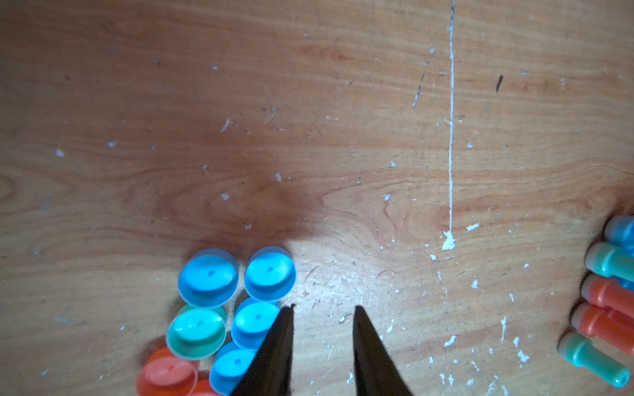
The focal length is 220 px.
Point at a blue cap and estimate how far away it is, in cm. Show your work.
Position in the image: (254, 323)
Edges: (240, 347), (262, 302)
Span in pixels = sqrt((262 - 240)**2 + (347 - 302)**2) = 50 px
Actual span ~ 2.5 cm
Distance = focal length * actual span / span in pixels = 220 * 2.5 / 50 = 11.0 cm
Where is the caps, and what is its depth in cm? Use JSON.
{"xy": [219, 309], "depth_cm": 11.5}
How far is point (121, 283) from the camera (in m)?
0.10
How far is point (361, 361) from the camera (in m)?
0.07
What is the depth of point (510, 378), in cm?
19.6
